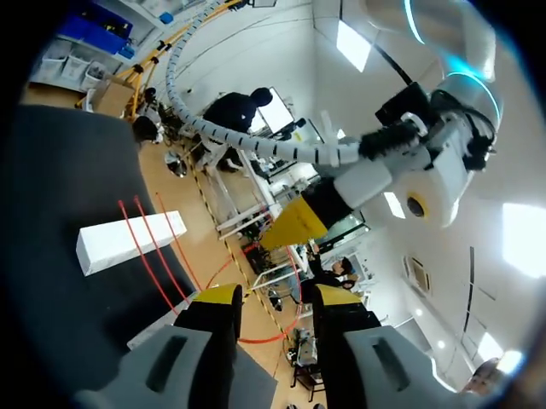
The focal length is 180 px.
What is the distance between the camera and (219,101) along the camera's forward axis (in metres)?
1.48

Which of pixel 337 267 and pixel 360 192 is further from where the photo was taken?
pixel 337 267

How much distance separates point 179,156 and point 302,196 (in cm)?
230.0

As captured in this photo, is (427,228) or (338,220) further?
(427,228)

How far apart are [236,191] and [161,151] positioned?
1733mm

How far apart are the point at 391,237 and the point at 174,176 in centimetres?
493.7

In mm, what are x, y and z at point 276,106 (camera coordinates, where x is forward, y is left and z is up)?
(2106, 11, 1354)

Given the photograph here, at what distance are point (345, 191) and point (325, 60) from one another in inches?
142.61

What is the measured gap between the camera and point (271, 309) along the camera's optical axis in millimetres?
2212

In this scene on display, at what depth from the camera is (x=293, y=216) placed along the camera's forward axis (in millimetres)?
111

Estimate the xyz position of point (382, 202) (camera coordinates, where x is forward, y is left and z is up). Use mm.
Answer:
(3791, -2512, 148)

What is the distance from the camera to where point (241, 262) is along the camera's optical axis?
2197mm

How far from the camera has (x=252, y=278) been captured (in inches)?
88.29

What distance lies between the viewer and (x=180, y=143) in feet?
6.85

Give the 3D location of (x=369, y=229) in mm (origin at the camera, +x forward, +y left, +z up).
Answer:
(4850, -2746, -629)

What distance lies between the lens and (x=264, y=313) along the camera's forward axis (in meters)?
2.01

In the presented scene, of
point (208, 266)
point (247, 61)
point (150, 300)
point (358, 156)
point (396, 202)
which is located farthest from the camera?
point (396, 202)

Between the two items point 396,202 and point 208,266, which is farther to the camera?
point 396,202

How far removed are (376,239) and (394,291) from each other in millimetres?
1744

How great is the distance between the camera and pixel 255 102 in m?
1.54

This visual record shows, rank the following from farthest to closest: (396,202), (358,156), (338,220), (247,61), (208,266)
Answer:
(396,202) → (247,61) → (208,266) → (338,220) → (358,156)

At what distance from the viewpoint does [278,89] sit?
10.693 feet

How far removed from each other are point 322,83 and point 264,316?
452.4cm
